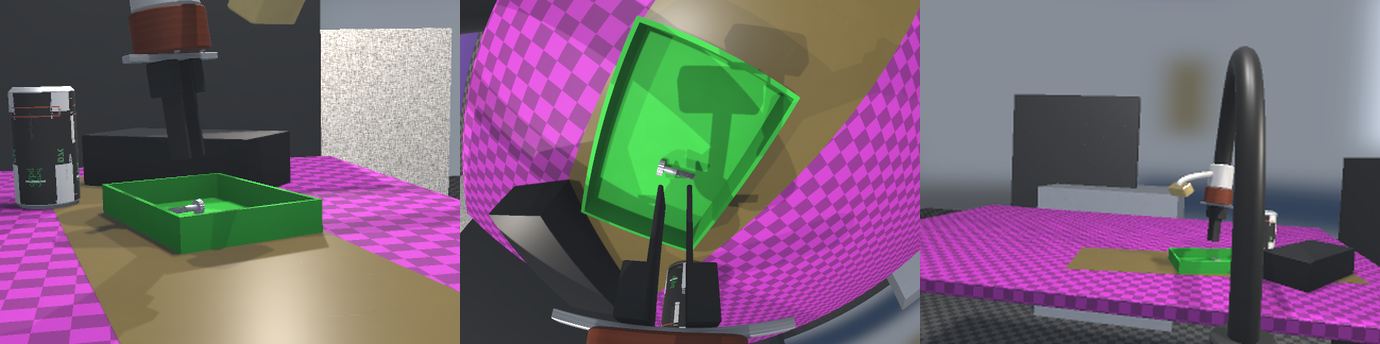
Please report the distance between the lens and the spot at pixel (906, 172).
0.189 m

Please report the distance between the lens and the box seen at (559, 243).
0.177 m

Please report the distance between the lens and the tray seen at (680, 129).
0.175 m

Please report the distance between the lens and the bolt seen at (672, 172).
0.185 m

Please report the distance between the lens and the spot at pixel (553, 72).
0.150 m

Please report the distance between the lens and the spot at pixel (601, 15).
0.127 m

